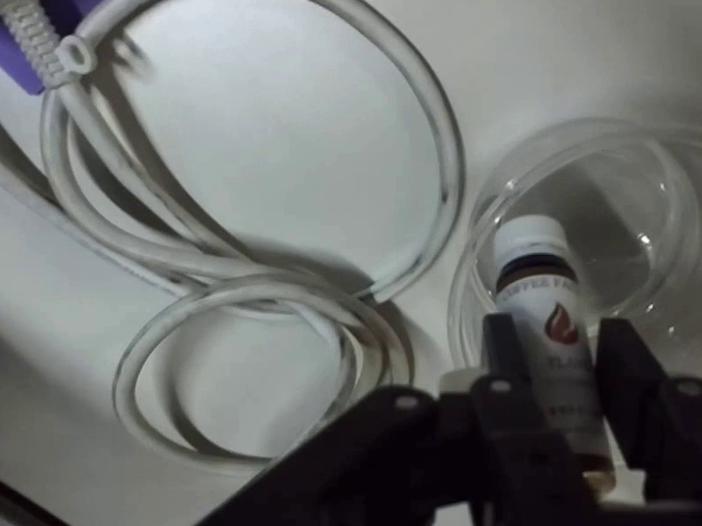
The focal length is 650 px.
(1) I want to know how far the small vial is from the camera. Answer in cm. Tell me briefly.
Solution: The small vial appears at a camera distance of 16.9 centimeters.
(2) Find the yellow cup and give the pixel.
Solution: I can't tell, because I don't see any yellow cup.
